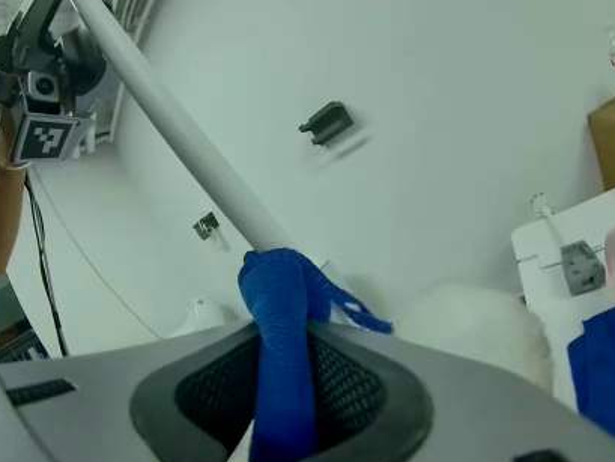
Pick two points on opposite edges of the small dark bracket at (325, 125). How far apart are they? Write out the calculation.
True size: about 16.2 cm
Edges: (313, 135), (346, 109)
Apparent size = sqrt((346 - 313)^2 + (135 - 109)^2) = 42 px
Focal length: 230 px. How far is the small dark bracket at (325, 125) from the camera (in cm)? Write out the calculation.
Depth = focal length * true size / apparent size = 230 * 16.2 / 42 = 88.7 cm
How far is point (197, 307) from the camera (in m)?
1.66
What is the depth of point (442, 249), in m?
0.79
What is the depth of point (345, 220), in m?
1.00
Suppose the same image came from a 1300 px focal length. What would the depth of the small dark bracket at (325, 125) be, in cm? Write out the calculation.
Depth = focal length * true size / apparent size = 1300 * 16.2 / 42 = 501.4 cm
